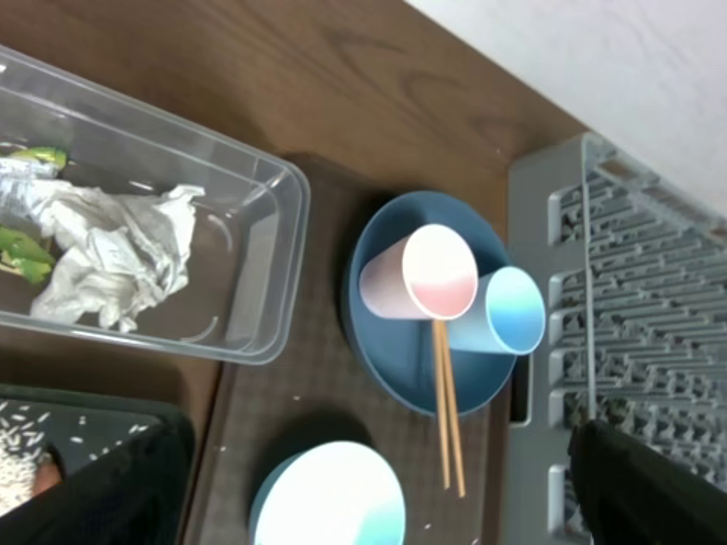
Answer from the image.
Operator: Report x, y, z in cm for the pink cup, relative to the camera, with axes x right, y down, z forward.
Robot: (3.6, 0.4, 39.3)
